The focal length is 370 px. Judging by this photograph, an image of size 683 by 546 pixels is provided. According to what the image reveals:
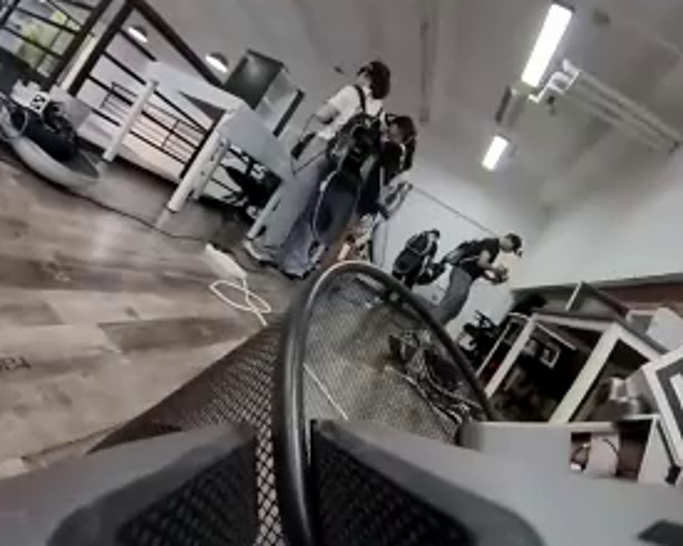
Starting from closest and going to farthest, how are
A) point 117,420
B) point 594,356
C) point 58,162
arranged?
point 117,420 → point 58,162 → point 594,356

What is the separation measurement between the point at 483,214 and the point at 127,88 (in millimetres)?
5767

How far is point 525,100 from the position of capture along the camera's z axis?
377.8cm

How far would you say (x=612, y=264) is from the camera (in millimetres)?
3320

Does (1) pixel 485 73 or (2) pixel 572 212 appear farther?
(2) pixel 572 212

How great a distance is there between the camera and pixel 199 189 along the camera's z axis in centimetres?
323.2

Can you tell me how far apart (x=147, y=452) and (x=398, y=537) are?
6.2 centimetres

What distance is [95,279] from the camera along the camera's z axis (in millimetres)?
701

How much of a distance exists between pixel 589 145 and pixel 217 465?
549.5 centimetres

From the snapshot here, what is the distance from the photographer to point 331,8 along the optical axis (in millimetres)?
4623

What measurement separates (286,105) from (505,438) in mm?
2936

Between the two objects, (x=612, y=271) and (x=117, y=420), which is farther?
(x=612, y=271)

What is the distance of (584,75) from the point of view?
109.81 inches

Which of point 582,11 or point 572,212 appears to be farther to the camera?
point 572,212

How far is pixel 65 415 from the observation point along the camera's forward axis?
362 millimetres

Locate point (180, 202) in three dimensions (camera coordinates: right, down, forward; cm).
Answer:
(-91.7, -39.8, 197.5)

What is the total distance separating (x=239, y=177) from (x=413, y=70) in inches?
139.30

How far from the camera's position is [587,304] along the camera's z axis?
7.144 ft

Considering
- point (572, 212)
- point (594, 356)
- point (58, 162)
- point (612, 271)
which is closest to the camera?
point (58, 162)

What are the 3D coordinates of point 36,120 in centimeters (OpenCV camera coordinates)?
(-101.4, -50.0, 93.6)

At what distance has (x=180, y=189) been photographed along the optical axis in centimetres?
195.9

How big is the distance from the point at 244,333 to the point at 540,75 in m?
3.788

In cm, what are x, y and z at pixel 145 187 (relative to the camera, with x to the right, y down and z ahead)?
(-121.6, -52.4, 208.3)
